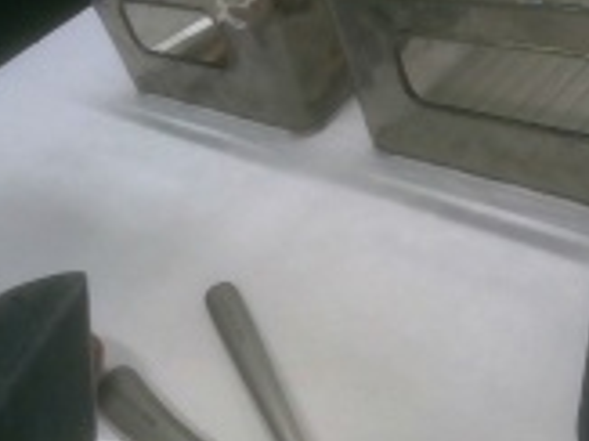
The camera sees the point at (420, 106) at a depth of 0.301 meters.
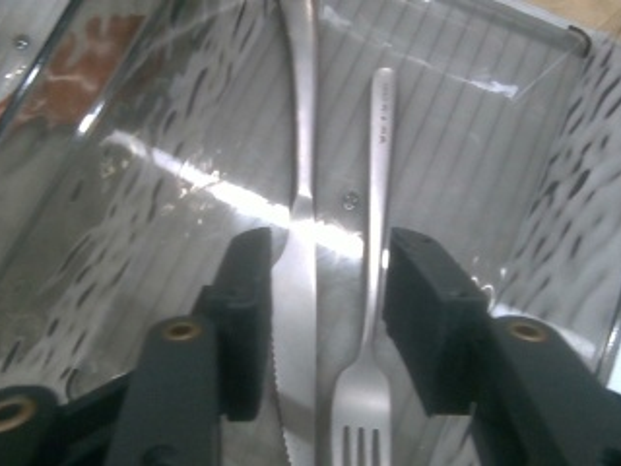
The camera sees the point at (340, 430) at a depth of 0.173 meters.
